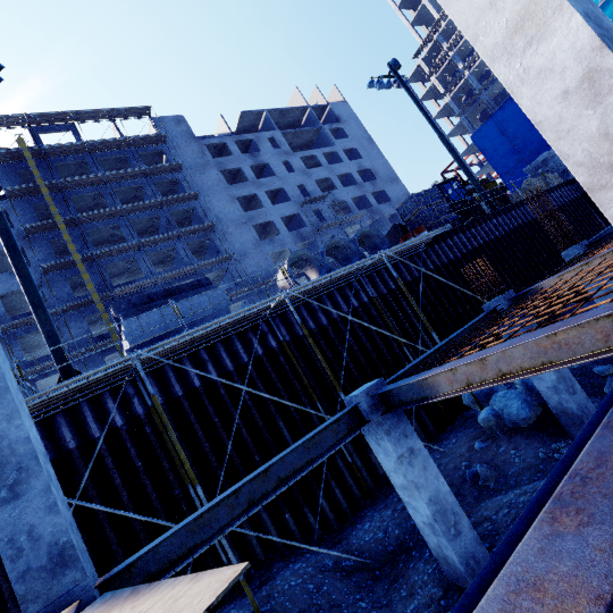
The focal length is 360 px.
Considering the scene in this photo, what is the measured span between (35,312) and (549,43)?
37.5 ft

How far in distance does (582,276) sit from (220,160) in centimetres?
4392

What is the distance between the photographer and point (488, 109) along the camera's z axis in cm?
5645

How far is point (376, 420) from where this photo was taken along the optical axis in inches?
249

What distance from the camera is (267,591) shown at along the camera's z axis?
752 cm

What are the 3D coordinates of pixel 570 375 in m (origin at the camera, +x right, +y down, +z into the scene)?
(6.48, 1.68, 8.87)

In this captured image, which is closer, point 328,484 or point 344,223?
point 328,484

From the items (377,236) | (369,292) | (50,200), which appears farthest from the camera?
(50,200)

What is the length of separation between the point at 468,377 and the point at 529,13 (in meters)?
3.79

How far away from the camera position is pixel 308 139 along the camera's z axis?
55.1 meters

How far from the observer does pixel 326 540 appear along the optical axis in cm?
918

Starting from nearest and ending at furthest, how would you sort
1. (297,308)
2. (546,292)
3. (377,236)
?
(546,292) → (297,308) → (377,236)

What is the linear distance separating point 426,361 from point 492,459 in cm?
369

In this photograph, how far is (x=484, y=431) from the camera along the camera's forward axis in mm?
10442

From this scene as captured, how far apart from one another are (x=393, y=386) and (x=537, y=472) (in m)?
4.76

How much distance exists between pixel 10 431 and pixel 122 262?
35.1m

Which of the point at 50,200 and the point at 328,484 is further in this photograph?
the point at 50,200

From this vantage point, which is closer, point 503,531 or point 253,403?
point 503,531

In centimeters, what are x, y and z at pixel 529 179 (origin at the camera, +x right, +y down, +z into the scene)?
(1494, -847, 2429)

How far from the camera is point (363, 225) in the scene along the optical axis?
4926 cm

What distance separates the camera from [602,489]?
4.03 feet

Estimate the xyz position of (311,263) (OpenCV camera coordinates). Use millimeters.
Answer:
(213, -1664, 14197)

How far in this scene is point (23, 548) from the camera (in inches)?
158
